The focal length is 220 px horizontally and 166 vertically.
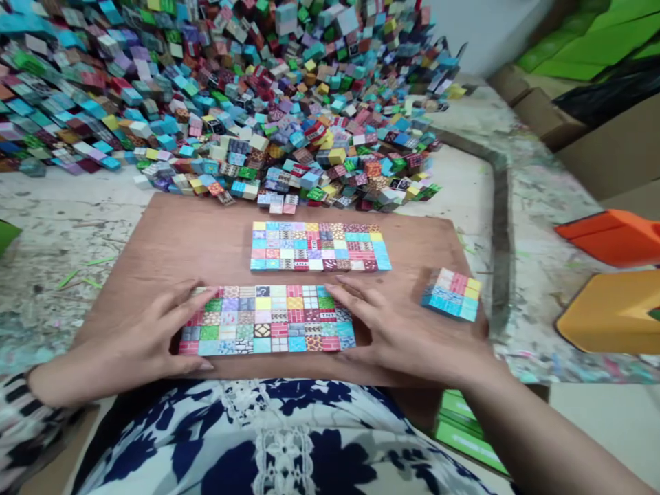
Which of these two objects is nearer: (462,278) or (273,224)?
(273,224)

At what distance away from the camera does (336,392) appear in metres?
0.22

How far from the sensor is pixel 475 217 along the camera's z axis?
496mm

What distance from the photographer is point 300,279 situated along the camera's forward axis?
314 mm

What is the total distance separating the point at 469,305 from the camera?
13.67 inches

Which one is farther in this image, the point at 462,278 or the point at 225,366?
the point at 462,278

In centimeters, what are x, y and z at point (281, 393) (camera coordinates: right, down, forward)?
(-4.6, 18.0, 19.5)

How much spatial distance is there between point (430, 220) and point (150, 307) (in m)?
0.47

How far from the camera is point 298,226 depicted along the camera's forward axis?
0.34m

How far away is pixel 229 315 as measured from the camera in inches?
9.51

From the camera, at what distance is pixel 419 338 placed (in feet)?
0.74

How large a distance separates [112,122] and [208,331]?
44.6 centimetres

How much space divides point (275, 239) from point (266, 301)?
116 millimetres

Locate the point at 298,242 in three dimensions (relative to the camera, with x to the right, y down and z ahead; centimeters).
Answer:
(-4.8, -1.1, 32.2)

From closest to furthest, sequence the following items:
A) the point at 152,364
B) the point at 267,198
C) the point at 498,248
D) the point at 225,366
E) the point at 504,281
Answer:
the point at 152,364 → the point at 225,366 → the point at 267,198 → the point at 504,281 → the point at 498,248

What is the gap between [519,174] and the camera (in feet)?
2.03

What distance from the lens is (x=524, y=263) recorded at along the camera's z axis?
1.502ft

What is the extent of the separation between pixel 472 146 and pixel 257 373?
0.74 metres

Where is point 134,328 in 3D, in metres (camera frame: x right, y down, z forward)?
(-0.179, 0.099, 0.165)

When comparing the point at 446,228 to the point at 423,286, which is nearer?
the point at 423,286

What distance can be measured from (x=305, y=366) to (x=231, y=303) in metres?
0.13

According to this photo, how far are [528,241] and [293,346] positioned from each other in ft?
1.64

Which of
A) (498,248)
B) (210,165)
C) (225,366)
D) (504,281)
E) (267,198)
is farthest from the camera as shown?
(498,248)
